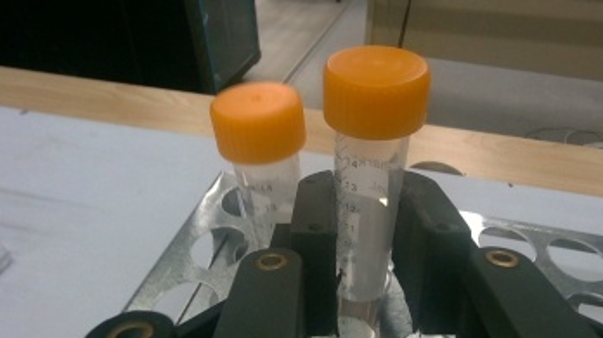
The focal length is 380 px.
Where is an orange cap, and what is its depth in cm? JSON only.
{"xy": [376, 75], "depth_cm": 6.2}
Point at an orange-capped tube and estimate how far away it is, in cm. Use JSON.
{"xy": [257, 117], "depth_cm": 8.5}
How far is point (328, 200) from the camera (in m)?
0.08
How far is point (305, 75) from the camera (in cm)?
199.0
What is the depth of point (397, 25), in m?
1.27
